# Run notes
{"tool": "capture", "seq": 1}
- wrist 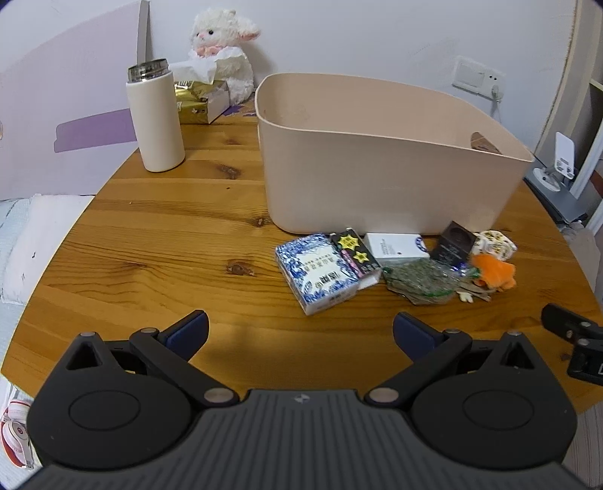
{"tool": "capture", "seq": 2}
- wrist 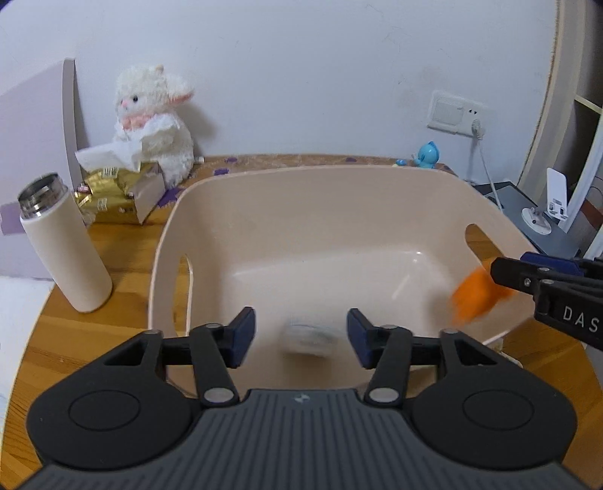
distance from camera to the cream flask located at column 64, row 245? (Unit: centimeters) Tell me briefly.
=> Roughly 19.5 centimeters.
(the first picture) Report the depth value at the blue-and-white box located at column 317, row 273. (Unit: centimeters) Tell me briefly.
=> Roughly 21.7 centimeters from the viewpoint.
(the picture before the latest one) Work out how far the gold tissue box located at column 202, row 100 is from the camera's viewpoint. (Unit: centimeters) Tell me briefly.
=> Maybe 42.9 centimeters.
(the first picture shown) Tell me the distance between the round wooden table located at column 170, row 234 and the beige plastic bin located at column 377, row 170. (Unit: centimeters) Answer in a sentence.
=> They're about 21.0 centimeters apart.
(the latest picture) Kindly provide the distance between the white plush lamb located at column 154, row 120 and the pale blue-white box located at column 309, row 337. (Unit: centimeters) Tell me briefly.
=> Best guess: 40.4 centimeters.
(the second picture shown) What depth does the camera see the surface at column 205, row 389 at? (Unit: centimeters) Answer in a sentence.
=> The depth is 6.2 centimeters.
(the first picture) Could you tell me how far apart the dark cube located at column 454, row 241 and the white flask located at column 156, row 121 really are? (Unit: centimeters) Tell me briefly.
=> Estimated: 36.0 centimeters.
